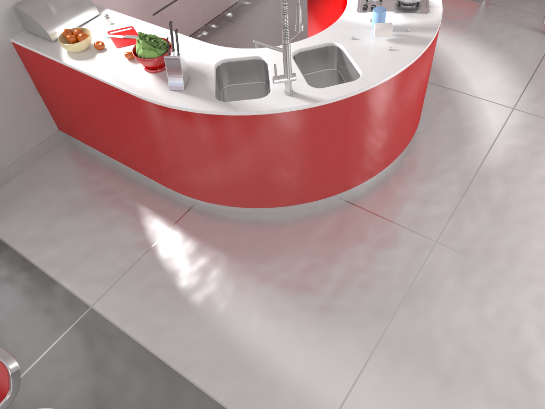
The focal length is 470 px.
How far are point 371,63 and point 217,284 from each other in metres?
1.56

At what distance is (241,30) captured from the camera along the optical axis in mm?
4707

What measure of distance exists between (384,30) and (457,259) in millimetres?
1422

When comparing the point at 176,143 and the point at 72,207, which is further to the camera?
the point at 72,207

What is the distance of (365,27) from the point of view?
9.60 feet

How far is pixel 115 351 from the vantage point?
260 centimetres

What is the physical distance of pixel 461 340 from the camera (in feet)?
8.23

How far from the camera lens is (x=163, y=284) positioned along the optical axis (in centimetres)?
286

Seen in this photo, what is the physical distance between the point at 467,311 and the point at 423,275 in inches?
12.1

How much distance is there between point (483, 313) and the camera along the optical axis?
102 inches

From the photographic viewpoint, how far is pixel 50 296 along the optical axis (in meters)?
2.86

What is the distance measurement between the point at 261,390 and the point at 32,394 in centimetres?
121

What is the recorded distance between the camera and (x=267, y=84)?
291cm

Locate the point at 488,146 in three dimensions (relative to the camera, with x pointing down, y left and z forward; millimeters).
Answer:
(-423, -1566, 3424)

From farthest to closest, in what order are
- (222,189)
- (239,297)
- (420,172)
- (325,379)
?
1. (420,172)
2. (222,189)
3. (239,297)
4. (325,379)

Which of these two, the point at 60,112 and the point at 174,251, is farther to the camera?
the point at 60,112

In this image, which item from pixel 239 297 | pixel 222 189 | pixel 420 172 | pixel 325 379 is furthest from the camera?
pixel 420 172

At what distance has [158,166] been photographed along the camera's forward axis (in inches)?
123

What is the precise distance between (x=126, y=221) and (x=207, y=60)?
1.21m

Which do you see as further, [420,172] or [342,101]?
[420,172]

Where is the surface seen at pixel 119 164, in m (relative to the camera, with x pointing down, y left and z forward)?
(-0.30, 1.16, 3.57)

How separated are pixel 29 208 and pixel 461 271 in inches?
115

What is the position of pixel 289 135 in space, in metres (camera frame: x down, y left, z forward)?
(-0.38, -0.09, 2.61)
